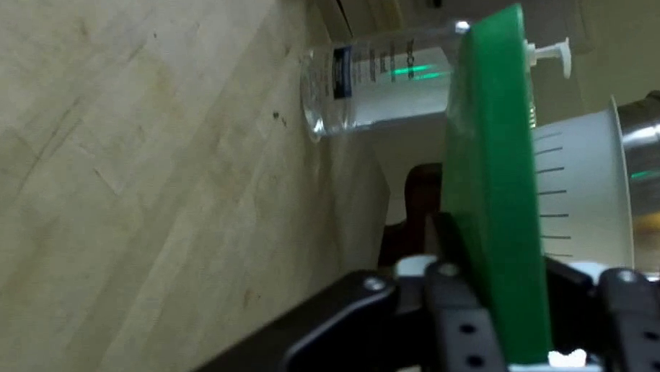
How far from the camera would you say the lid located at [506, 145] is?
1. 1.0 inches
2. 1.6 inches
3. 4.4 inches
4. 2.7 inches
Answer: 3. 4.4 inches
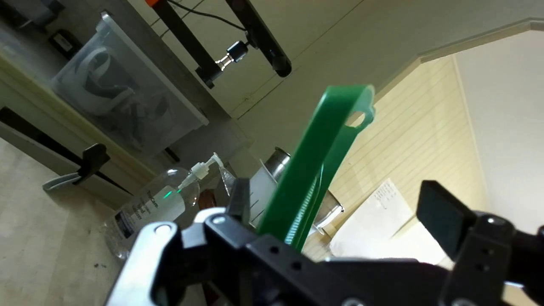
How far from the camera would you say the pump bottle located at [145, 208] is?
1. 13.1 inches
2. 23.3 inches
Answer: 2. 23.3 inches
